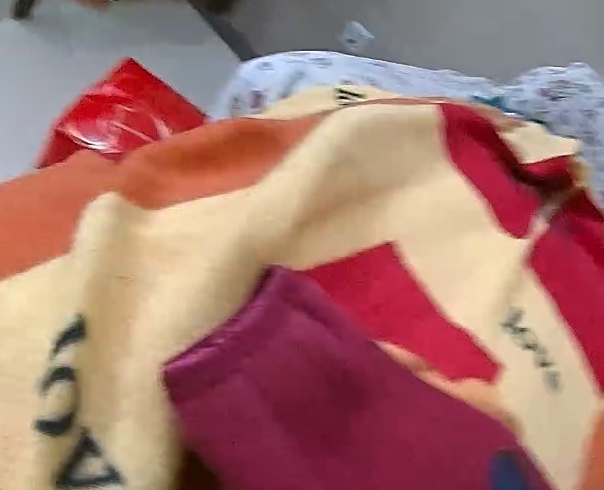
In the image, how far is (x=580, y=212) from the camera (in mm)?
424

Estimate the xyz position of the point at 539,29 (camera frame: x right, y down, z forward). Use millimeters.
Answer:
(604, -634, 1036)

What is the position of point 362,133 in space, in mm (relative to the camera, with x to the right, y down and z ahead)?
(27, -55, 216)

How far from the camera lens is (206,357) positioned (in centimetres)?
10.1

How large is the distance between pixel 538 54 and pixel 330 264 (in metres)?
1.206

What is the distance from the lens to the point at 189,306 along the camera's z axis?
11.2 cm

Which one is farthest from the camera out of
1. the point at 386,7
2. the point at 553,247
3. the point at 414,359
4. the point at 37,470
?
the point at 386,7

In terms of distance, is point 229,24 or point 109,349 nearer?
point 109,349

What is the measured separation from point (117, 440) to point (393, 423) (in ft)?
0.266

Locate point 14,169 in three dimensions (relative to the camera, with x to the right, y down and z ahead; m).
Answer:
(-0.572, -0.177, 0.763)

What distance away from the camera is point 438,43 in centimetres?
120.4

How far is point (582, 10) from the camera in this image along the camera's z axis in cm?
95.2

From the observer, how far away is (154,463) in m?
0.086

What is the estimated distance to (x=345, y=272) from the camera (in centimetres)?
18.3

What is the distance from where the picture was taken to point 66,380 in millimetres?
85

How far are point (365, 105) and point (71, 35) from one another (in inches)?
48.52

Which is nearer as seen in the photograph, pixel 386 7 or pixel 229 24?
pixel 386 7

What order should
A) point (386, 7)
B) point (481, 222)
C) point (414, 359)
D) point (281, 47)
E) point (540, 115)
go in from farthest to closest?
1. point (281, 47)
2. point (386, 7)
3. point (540, 115)
4. point (481, 222)
5. point (414, 359)

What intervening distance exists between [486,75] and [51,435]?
1.323 metres

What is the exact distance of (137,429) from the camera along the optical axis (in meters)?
0.088

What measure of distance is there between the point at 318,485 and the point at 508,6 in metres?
1.337

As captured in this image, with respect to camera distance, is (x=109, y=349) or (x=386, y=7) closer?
(x=109, y=349)

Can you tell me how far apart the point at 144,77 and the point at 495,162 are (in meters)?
0.828
